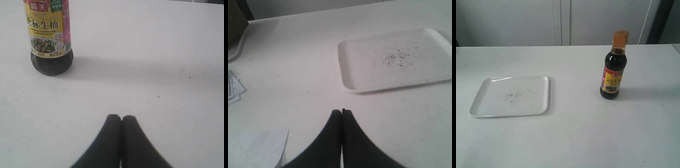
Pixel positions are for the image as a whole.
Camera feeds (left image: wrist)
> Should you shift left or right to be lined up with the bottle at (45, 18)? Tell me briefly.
The bottle at (45, 18) lies to the gripper's left.
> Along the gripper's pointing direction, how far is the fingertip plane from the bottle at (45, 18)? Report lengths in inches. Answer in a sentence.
In the pointing direction, the distance still to close between the jaws and the bottle at (45, 18) is 9.2 in.
